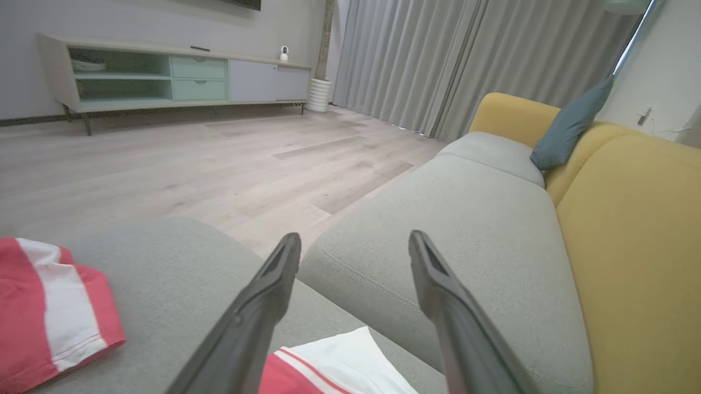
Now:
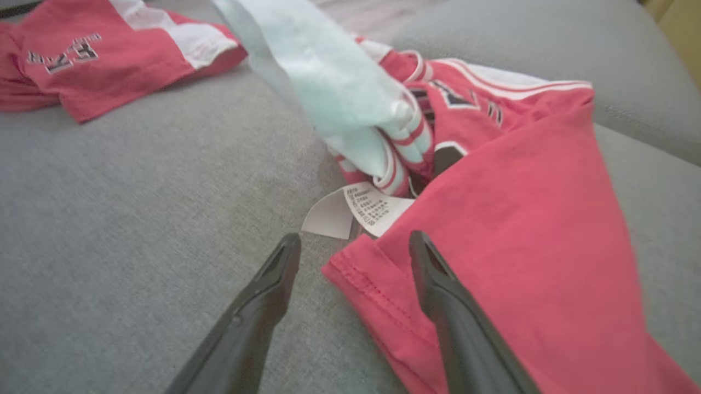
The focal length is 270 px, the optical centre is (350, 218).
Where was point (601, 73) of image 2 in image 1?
[482, 307]
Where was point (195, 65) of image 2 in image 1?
[60, 368]
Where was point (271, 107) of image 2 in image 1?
out of view
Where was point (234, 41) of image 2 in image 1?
[106, 342]
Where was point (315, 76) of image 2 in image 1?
out of view
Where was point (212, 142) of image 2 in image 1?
out of view
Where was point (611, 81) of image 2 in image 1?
[490, 317]
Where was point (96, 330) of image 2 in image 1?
out of view
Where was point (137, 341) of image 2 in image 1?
out of view
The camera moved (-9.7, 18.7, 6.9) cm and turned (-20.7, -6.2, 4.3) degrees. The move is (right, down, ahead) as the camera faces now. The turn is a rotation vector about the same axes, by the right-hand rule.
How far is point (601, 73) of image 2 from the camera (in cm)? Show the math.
Same point in image 1: (482, 307)
Lens distortion: too large to triangulate
Estimated depth ≈ 39.1 cm
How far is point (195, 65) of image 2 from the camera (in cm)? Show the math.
Same point in image 1: (60, 368)
Lens distortion: too large to triangulate
Estimated depth ≈ 22.1 cm
